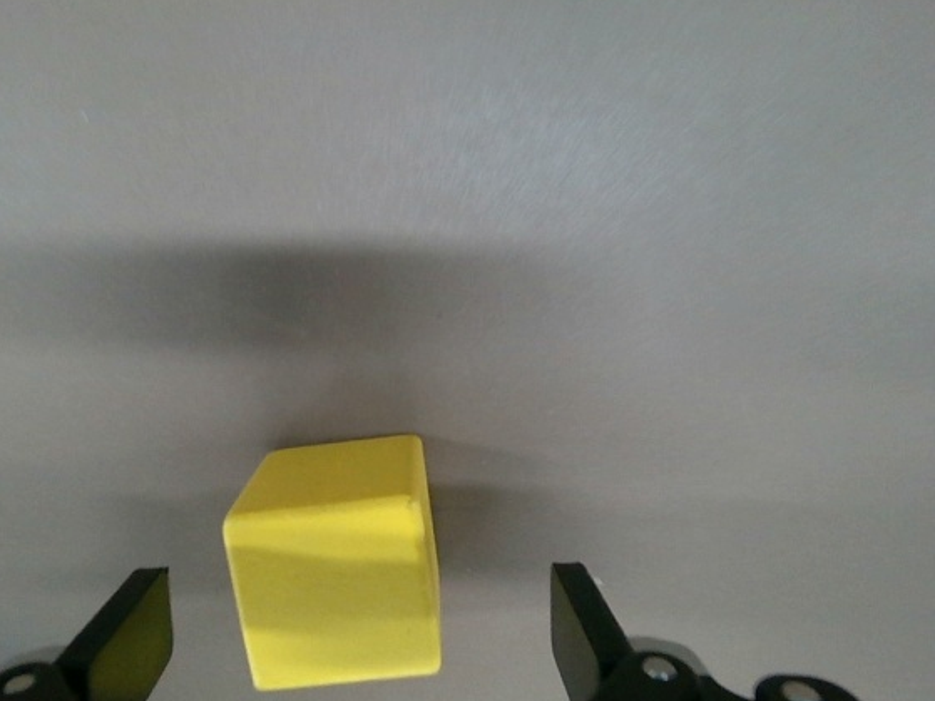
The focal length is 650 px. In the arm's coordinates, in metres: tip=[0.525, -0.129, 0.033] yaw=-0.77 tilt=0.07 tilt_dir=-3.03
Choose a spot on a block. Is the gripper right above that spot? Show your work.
Block: pixel (338, 583)
Going straight down, the gripper lands at: (361, 577)
Error right in the image ≈ -0.004 m
Error up in the image ≈ 0.003 m
Image right, in the arm's axes = (cos(yaw), sin(yaw)) = (cos(-0.77), sin(-0.77)) = (0.718, -0.696)
Image up, in the arm's axes = (-sin(yaw), cos(yaw)) = (0.696, 0.718)
Move = error right × image right + error up × image up = -0.004 × (0.718, -0.696) + 0.003 × (0.696, 0.718) = (-0.001, 0.005) m
Target = tip + move = (0.525, -0.129) + (-0.001, 0.005) = (0.524, -0.124) m
Length of the move = √((-0.001)² + 0.005²) = 0.005 m
Lined up (within 0.02 m)? 0.005 < 0.02, so yes
